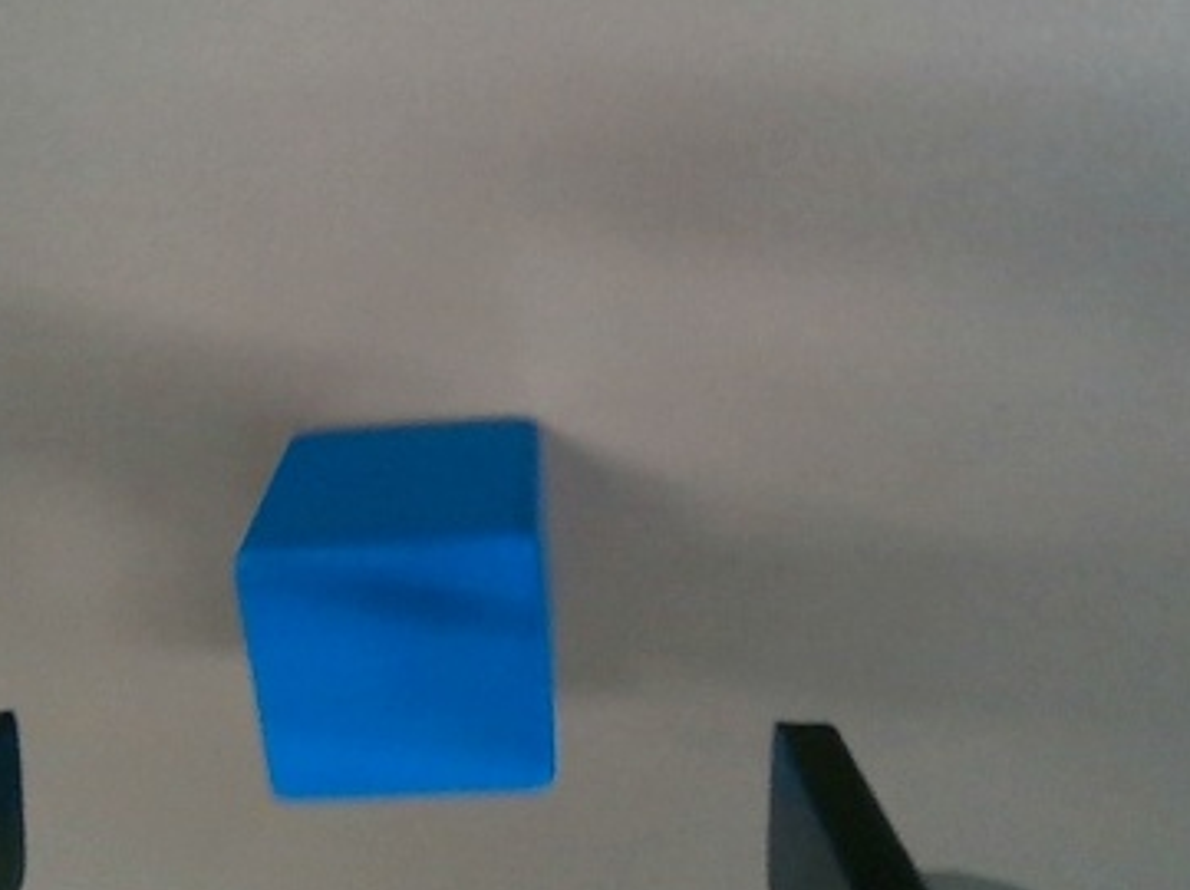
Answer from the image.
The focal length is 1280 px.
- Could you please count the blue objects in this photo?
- There is one blue object.
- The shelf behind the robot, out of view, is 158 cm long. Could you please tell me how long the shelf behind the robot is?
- The shelf behind the robot is 158 cm long.
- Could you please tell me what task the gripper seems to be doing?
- The gripper seems to be getting into position to pick up a block.
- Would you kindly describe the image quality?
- Slightly blurry and grainy, with soft shadows.
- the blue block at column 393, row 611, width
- 0.051 m
